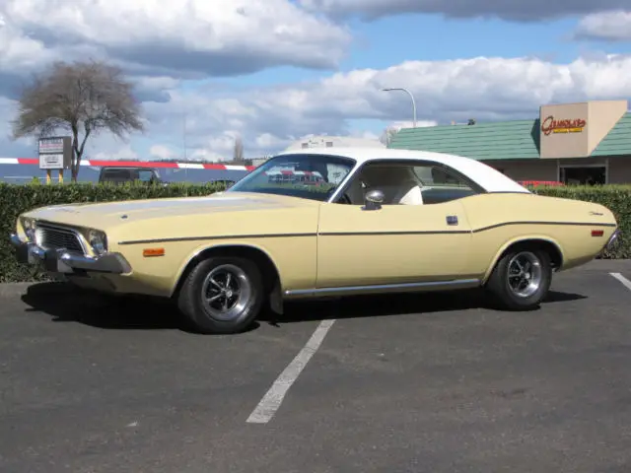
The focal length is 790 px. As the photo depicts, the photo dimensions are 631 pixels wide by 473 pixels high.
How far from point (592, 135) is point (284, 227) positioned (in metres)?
26.1

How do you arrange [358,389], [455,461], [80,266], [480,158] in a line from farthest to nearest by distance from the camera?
[480,158] > [80,266] > [358,389] > [455,461]

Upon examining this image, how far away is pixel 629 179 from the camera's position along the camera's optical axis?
29.3 meters

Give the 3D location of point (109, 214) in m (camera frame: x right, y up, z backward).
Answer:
(-1.64, 0.18, -6.31)

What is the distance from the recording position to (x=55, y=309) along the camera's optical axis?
760cm

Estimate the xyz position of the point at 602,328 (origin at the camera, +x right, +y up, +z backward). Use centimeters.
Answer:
(257, -83, -710)

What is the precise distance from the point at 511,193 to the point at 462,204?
69 cm

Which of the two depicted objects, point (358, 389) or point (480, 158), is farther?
point (480, 158)

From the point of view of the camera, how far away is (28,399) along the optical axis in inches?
186

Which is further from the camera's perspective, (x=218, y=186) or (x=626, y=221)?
(x=626, y=221)

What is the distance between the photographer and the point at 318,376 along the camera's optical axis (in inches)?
210

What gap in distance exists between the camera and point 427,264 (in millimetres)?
7117

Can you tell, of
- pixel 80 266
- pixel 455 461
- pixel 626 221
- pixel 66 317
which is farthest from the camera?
pixel 626 221

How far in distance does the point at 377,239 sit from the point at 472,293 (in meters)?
2.59

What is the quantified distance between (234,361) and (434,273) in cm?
232

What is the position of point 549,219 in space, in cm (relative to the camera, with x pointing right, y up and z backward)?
(229, 17, -774)

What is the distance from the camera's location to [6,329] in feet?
21.9

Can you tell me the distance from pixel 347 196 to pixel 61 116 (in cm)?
3522

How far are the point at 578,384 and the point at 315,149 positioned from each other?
3615 mm

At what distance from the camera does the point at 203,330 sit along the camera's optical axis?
253 inches

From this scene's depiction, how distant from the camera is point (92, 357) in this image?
18.8 feet

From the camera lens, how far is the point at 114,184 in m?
9.83

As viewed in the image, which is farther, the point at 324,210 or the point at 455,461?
the point at 324,210
